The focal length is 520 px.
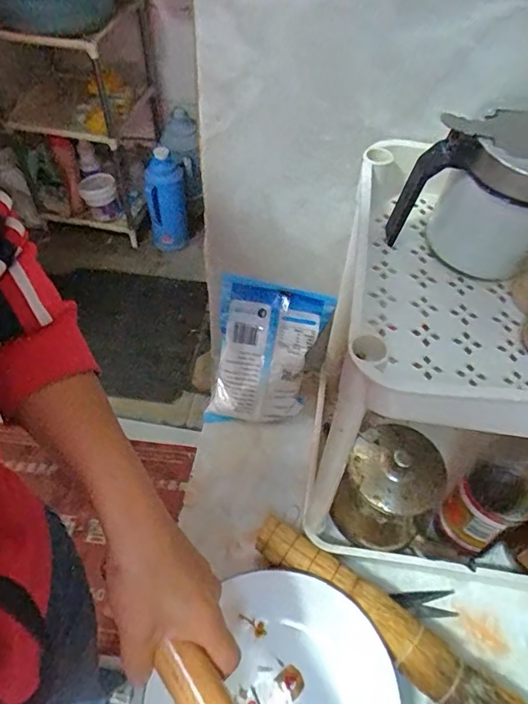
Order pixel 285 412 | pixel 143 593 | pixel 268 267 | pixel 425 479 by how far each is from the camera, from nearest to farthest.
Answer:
pixel 143 593 → pixel 425 479 → pixel 268 267 → pixel 285 412

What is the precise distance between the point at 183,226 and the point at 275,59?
4.709ft

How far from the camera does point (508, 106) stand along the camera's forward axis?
1.051 ft

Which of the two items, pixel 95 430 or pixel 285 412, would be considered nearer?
pixel 95 430

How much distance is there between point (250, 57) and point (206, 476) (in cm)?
39.1

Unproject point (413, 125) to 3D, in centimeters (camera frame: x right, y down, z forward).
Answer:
(11.4, -17.3, 39.3)

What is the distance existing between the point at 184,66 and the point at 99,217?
1.846 ft

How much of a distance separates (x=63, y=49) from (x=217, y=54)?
53.35 inches

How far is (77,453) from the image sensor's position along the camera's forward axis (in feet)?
1.023

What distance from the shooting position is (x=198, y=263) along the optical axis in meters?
1.814

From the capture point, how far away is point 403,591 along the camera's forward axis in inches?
19.02

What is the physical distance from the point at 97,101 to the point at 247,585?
1.520 metres

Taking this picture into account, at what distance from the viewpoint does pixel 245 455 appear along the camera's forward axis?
1.847ft

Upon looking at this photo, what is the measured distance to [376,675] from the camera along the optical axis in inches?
15.98

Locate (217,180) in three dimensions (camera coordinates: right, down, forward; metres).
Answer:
(-0.040, -0.150, 0.451)

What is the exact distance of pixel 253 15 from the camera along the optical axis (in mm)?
381

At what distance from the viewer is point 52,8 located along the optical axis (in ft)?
4.422

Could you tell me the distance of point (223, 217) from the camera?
48.4 centimetres

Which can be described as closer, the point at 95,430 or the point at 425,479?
the point at 95,430

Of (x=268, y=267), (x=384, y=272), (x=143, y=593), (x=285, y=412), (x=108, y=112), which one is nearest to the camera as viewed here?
(x=143, y=593)

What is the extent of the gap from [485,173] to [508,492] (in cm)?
27.9

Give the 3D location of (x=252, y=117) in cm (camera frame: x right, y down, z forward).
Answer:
(-0.9, -18.9, 41.6)
